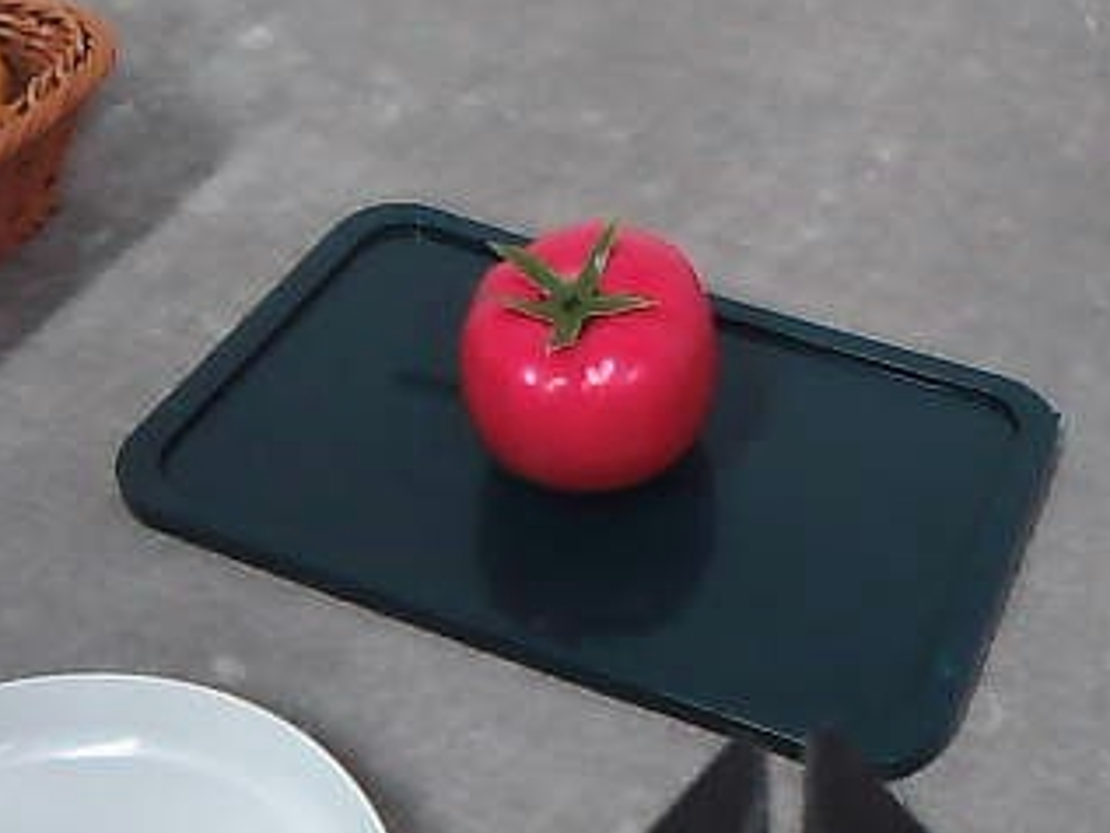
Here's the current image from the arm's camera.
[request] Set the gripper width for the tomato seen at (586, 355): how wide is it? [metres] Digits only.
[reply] 0.075
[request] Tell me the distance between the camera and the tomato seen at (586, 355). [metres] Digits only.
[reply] 0.452
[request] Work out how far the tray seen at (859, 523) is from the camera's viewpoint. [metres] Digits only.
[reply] 0.490
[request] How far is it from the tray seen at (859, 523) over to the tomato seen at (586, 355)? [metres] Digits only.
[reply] 0.102
